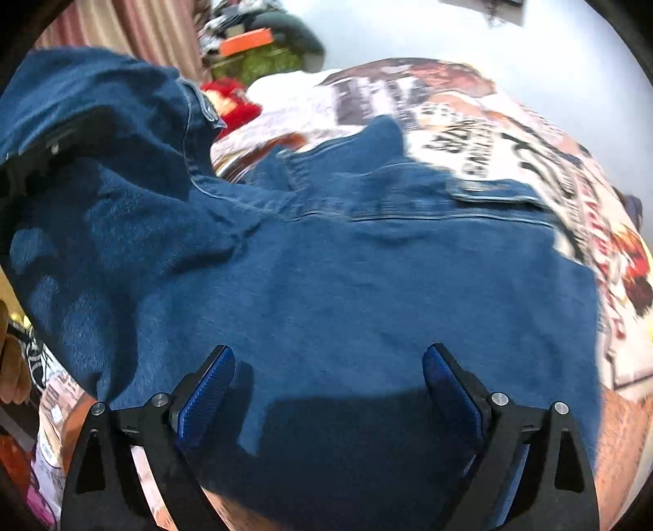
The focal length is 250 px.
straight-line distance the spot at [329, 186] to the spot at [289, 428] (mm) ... 151
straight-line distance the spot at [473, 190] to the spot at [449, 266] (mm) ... 61
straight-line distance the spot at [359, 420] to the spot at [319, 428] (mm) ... 17
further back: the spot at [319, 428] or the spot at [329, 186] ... spot at [329, 186]
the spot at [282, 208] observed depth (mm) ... 157
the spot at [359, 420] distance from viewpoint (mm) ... 92
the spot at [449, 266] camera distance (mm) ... 130
